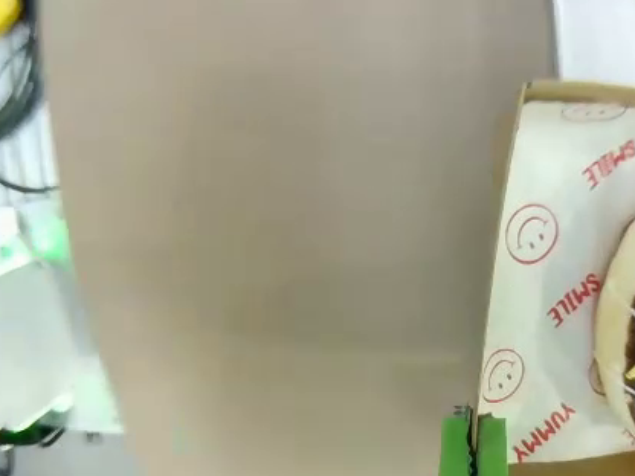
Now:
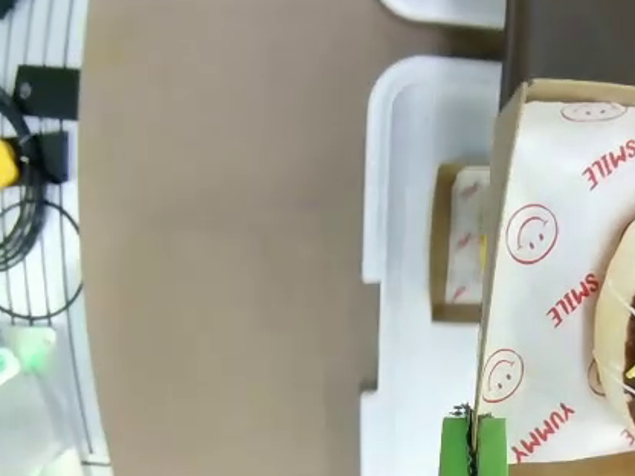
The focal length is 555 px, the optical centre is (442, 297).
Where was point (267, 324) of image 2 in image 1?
[332, 69]
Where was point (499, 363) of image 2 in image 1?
moved
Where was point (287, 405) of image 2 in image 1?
[379, 229]
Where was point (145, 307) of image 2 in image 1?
[129, 81]
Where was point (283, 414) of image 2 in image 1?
[372, 249]
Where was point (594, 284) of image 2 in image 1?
moved
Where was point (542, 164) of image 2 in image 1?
moved
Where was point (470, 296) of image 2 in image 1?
out of view
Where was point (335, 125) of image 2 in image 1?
out of view
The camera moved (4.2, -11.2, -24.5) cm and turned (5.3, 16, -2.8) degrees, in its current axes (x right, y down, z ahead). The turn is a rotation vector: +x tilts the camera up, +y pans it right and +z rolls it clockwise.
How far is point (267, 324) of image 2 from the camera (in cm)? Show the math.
Match in image 1: (332, 69)
Lens distortion: too large to triangulate
Depth by eye ≈ 47.0 cm
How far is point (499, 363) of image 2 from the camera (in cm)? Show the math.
Match in image 1: it moved, so can't triangulate
Depth by eye ≈ 17.5 cm
